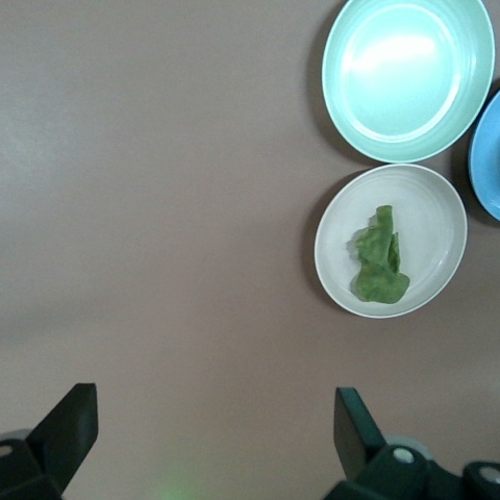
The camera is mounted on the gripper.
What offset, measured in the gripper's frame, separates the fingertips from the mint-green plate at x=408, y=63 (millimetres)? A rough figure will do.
right: 198 millimeters / up: 252 millimeters / forward: 312 millimeters
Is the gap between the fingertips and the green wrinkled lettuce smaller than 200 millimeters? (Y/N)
N
